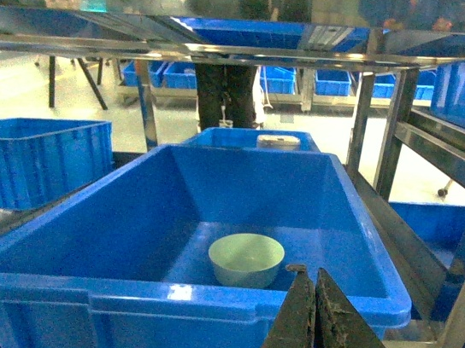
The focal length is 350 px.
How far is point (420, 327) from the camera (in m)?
0.484
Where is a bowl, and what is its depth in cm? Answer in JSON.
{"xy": [245, 260], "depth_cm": 59.9}
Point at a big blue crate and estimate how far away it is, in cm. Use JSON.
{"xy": [50, 158], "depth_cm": 81.7}
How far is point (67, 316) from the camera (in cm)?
27.0
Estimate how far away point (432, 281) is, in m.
0.562
